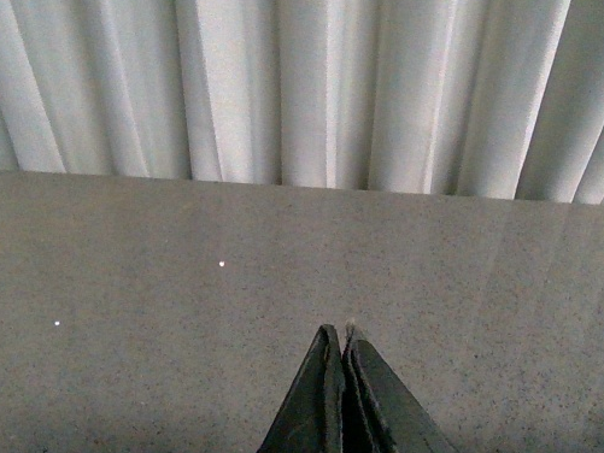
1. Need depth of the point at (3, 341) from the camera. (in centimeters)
approximately 42.7 centimeters
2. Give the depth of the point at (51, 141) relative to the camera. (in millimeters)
approximately 697 millimeters
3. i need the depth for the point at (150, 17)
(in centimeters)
approximately 60.6 centimeters
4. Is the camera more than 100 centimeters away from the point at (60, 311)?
no
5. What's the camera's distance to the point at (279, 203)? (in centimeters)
approximately 66.8 centimeters
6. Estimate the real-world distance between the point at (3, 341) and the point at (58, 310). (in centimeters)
approximately 5.5 centimeters
